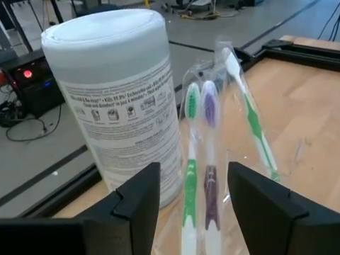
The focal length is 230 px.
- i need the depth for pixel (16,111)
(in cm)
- 213.2cm, roughly.
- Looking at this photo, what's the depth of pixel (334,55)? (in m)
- About 0.520m.
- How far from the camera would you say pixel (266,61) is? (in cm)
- 56.7cm, roughly.
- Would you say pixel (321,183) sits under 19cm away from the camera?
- no
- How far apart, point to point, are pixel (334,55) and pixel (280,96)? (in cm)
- Estimated: 20.9cm.
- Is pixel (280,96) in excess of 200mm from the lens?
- yes
